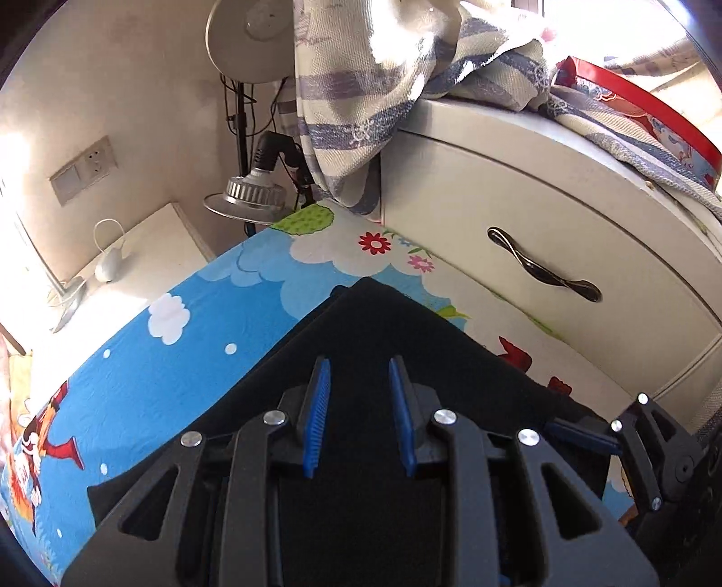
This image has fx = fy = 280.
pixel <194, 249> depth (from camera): 41.8 cm
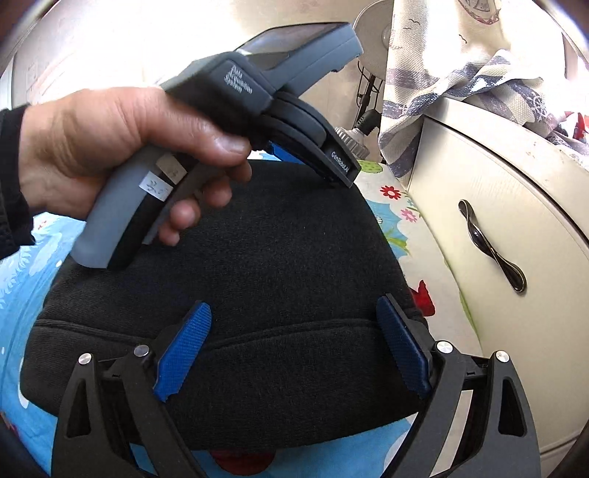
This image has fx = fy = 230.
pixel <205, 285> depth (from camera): 12.6 cm
